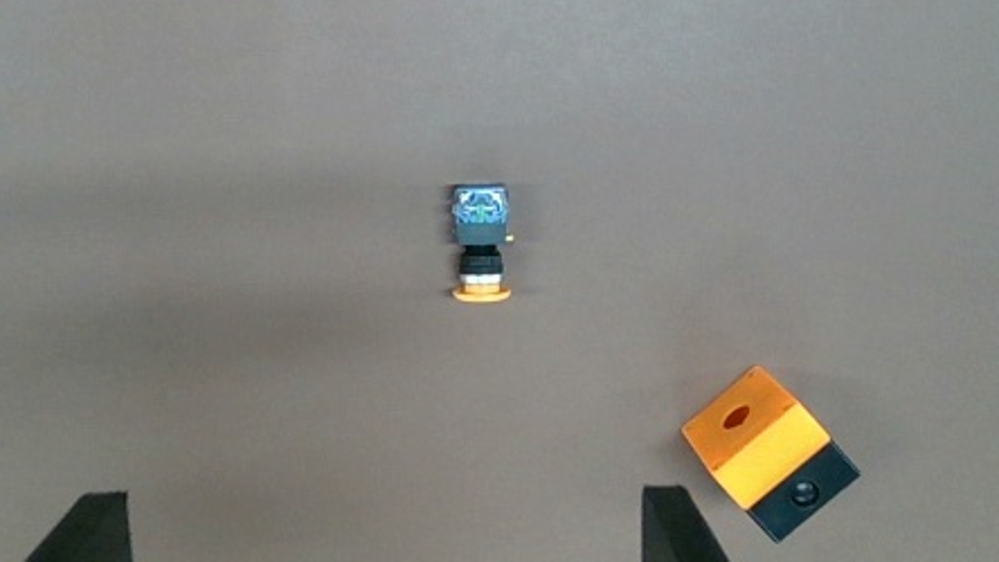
If rows were numbered upward starting from the bottom edge, which of the yellow-capped button at x=482, y=250 or the orange block at x=759, y=452 would be in a lower-numbered row? Answer: the orange block
From the camera's perspective, is 'to the left of the orange block at x=759, y=452' a wrong description of where the yellow-capped button at x=482, y=250 is? Answer: no
To help someone find the yellow-capped button at x=482, y=250, should I tell them to look left of the orange block at x=759, y=452 in the image? Answer: yes
